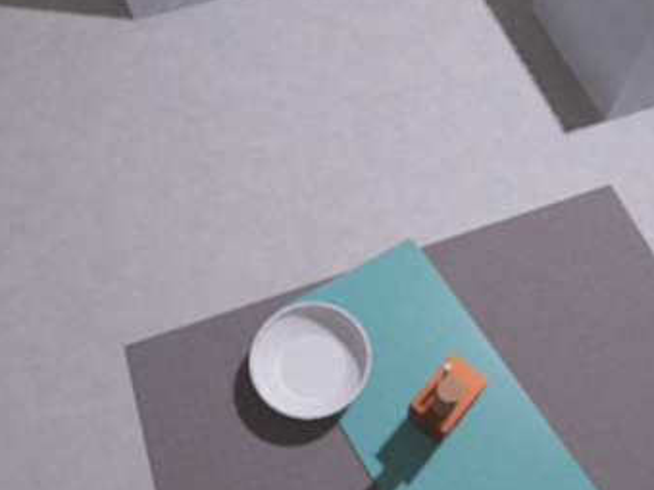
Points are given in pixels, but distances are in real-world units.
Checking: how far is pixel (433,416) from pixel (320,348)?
17.6 centimetres

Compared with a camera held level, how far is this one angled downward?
62 degrees

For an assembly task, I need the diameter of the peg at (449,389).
2.5 centimetres

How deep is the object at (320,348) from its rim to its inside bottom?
3.1 centimetres

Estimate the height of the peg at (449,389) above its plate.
6.2 centimetres

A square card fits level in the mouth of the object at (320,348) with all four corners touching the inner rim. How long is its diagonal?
13.6 centimetres

